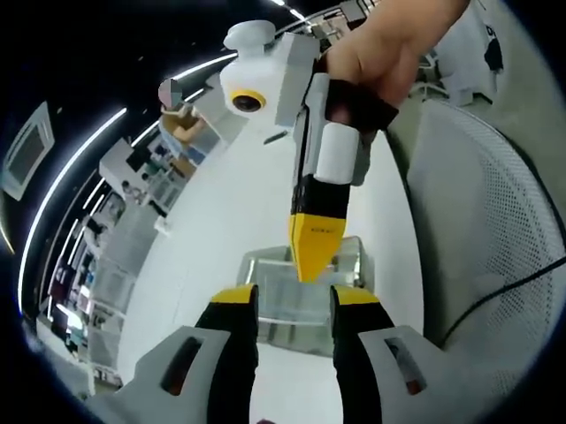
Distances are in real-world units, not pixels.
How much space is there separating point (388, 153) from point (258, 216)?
347 millimetres

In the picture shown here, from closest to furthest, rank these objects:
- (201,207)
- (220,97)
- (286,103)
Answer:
(286,103)
(201,207)
(220,97)

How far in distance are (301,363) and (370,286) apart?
0.15 m

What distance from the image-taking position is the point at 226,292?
0.294ft

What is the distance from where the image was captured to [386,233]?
26.7 centimetres

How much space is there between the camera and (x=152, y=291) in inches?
21.08

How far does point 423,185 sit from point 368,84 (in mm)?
208

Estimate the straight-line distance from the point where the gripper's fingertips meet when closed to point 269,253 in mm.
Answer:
215

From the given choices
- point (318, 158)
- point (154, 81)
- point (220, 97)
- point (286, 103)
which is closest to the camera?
point (318, 158)

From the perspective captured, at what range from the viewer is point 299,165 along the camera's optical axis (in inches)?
5.86

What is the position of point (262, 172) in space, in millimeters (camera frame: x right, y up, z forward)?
(-97, 107, 609)

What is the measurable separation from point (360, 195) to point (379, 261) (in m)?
0.14

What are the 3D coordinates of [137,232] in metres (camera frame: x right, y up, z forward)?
(-0.992, -0.179, 0.897)

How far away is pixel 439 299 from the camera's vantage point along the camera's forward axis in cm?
16.9

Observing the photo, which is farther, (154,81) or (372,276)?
(154,81)

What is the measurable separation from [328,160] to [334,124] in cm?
2.0

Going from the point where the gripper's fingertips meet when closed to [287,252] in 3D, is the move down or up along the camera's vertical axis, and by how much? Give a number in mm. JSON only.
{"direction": "down", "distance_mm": 25}

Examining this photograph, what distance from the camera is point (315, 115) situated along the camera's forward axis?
0.10 metres

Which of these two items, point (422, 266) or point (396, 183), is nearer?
point (422, 266)

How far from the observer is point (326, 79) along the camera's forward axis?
93mm

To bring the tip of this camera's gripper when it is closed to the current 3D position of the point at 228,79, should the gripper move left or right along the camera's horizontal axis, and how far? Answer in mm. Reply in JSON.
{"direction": "left", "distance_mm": 42}

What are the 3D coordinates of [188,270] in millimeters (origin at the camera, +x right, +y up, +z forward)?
(-313, -200, 486)

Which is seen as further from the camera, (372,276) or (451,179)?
(372,276)

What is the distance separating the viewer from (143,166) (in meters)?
2.83

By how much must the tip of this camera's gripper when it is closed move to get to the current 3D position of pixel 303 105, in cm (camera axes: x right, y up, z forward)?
(1.2, 12.8, 0.7)

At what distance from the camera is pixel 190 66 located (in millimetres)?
3250

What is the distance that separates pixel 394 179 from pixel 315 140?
28.9 centimetres
